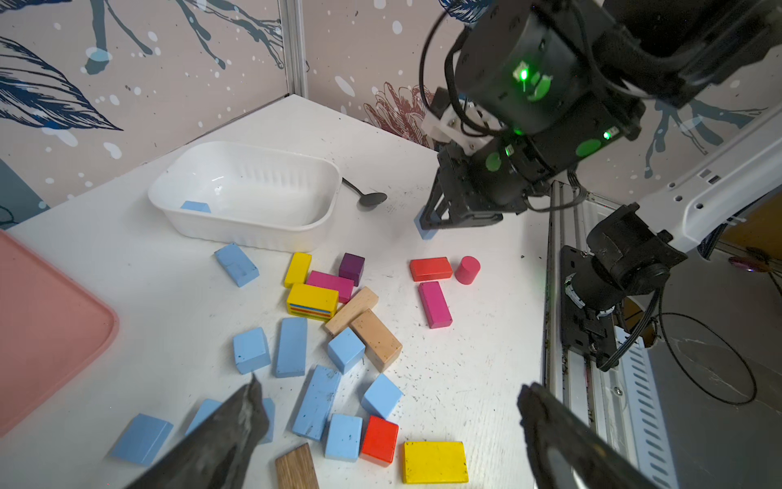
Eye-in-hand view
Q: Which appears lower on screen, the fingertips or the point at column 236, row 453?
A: In the picture, the point at column 236, row 453 appears lower than the fingertips.
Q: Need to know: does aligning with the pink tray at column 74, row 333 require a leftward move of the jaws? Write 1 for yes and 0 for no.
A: 1
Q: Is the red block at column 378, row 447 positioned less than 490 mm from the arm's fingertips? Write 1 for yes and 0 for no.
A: 1
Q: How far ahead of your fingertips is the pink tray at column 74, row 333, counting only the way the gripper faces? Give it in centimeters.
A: Roughly 15.8 cm ahead of the tips.
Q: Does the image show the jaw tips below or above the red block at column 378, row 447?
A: The jaw tips appear above the red block at column 378, row 447 in the image.
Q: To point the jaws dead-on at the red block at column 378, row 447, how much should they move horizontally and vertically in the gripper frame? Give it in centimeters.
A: Aligning the claw with the red block at column 378, row 447 in the gripper's frame takes 0.9 cm left and 18.3 cm down.
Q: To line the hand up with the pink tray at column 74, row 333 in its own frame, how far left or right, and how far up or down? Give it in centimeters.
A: The gripper should go 33.9 cm left and 13.1 cm down.
